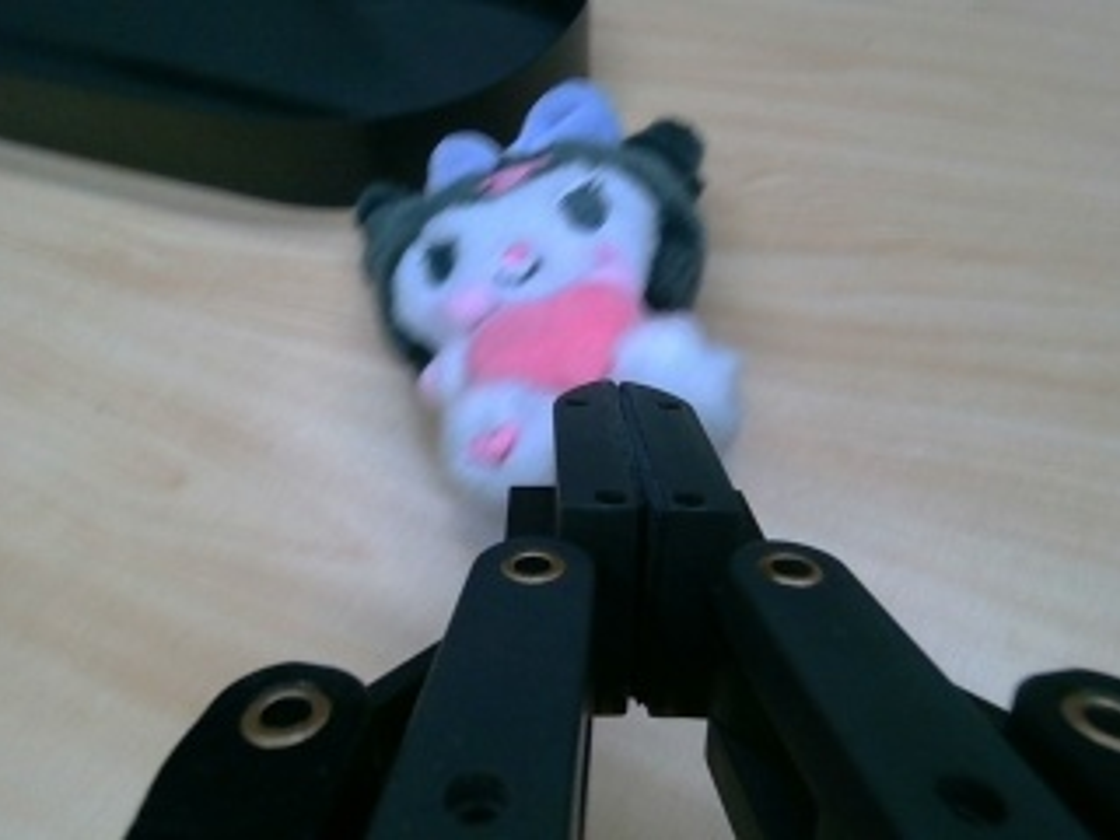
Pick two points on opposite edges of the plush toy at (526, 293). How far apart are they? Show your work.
Actual size ≈ 7.4 cm
Edge pixels: (387, 328), (702, 249)
Size in the image = √((702 - 387)² + (328 - 249)²) = 325 px
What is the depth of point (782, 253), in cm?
21.2
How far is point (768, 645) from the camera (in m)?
0.064
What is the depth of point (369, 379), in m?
0.190
